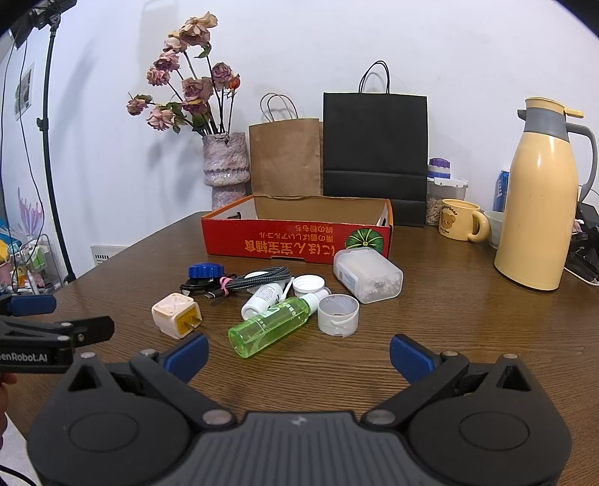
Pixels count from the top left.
In the real scene, the green bottle at (270, 324) and the spot at pixel (440, 336) are separated by 18 centimeters, point to point.
In the real scene, the spot at pixel (300, 203) and the spot at pixel (224, 394) are separated by 52 centimeters, point to point.
In the real scene, the spot at pixel (468, 294) and the spot at pixel (501, 378) are separated by 33 centimeters, point to point.
